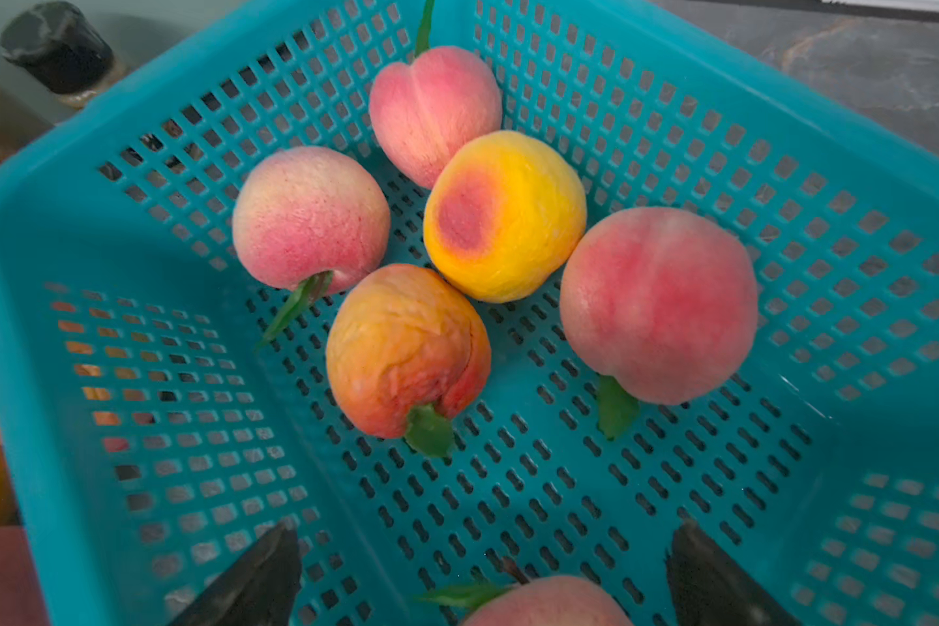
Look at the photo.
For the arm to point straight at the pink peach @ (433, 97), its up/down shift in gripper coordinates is 2 inches up.
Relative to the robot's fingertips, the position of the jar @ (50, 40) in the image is higher.
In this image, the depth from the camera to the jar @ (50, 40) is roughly 8 inches.
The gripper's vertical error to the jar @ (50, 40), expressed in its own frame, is 3 inches up.
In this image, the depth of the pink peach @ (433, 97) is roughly 9 inches.
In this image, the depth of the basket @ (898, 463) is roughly 7 inches.
